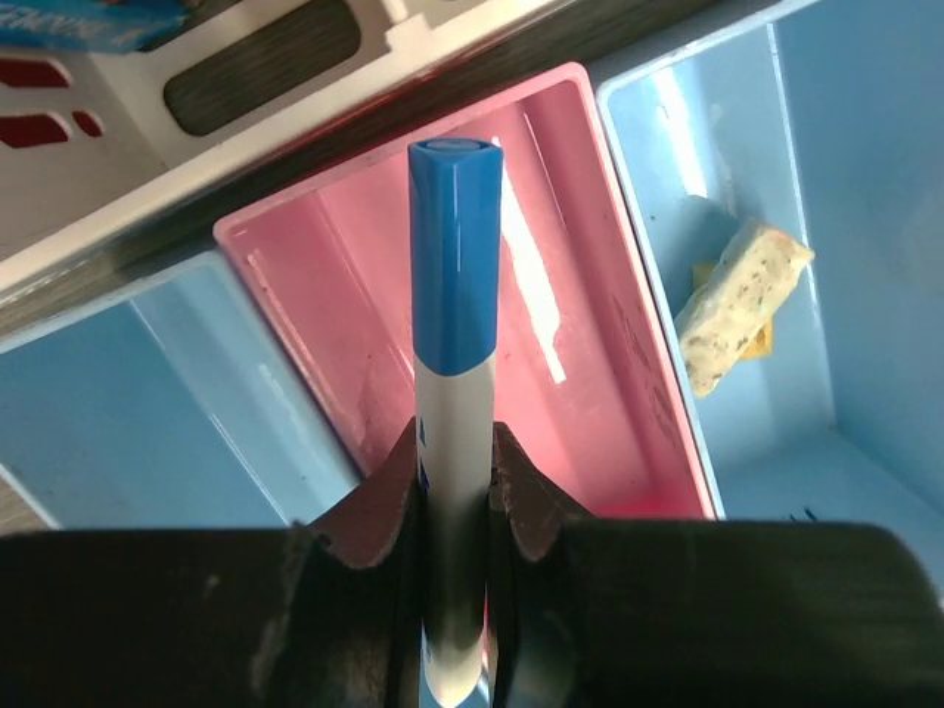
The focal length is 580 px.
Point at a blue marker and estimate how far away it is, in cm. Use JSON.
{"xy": [453, 170], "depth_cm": 6.9}
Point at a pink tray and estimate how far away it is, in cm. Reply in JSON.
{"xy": [587, 397], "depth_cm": 20.6}
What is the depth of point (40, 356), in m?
0.153
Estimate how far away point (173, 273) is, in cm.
11.1
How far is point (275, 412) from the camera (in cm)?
20.3
